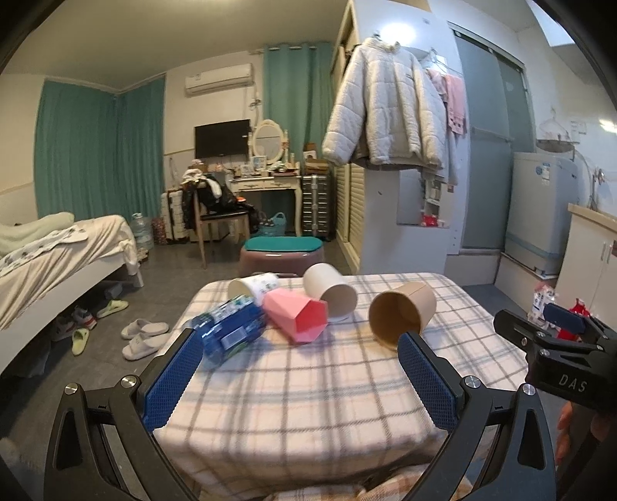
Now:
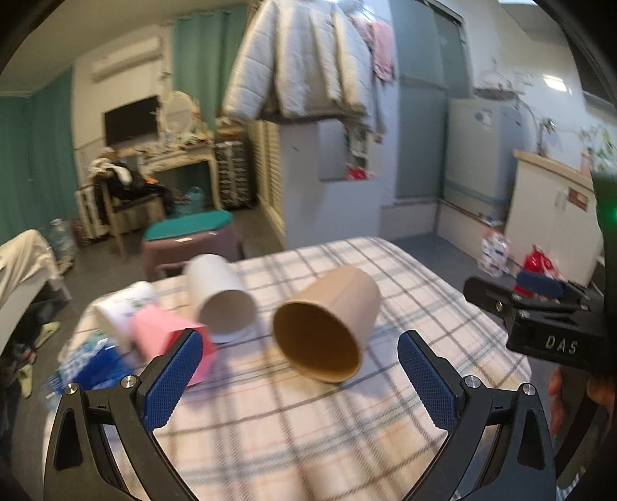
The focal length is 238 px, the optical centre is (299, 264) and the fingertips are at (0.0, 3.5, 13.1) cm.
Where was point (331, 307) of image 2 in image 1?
[410, 297]
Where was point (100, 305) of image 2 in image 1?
[243, 280]
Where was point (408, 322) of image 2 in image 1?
[453, 328]
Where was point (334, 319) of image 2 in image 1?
[412, 305]
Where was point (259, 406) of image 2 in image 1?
[352, 358]
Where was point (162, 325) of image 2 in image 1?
[301, 297]
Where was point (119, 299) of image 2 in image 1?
[256, 280]
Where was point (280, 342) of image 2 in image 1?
[372, 321]
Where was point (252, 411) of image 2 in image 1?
[348, 360]
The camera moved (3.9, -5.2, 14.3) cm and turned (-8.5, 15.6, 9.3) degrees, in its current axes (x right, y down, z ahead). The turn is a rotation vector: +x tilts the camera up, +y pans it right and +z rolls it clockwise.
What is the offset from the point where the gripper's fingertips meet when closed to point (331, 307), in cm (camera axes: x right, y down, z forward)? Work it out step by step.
In image 1: (410, 297)
Lens distortion: small
Corrected for the turn = (410, 297) rotated by (8.5, -15.6, -9.3) degrees = (339, 248)
Parallax in y = 248 − 307 = -59 px
Pixels from centre = 248 − 264 = -16 px
Depth = (focal length × move down − pixels from centre × move ahead) ÷ parallax = (238 × (-5.2) − (-16) × 14.3) ÷ (-59) = (-1237.6 − (-228.8)) ÷ (-59) = -1008.8 ÷ (-59) = 17.1 cm
Right of the camera = (x − centre x) × depth ÷ focal length = (331 − 299) × 17.1 ÷ 238 = 2.3 cm
Down from the camera = (y − centre y) × depth ÷ focal length = (307 − 264) × 17.1 ÷ 238 = 3.1 cm
From the fingertips = (right, down, depth) − fingertips = (2.3, 3.1, 17.1) − (0.0, 3.5, 13.1) = (2.3, -0.4, 4.0) cm
Would the fingertips close on that exact spot? no
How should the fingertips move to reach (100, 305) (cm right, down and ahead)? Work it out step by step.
In image 1: (243, 280)
Lens distortion: too large to triangulate
Estimated depth ≈ 20.0 cm
Right of the camera ≈ -23.0 cm
Down from the camera ≈ 4.7 cm
From the fingertips = (right, down, depth) − fingertips = (-23.0, 4.7, 20.0) − (0.0, 3.5, 13.1) = (-23.0, 1.2, 6.9) cm
Would the fingertips close on that exact spot? no
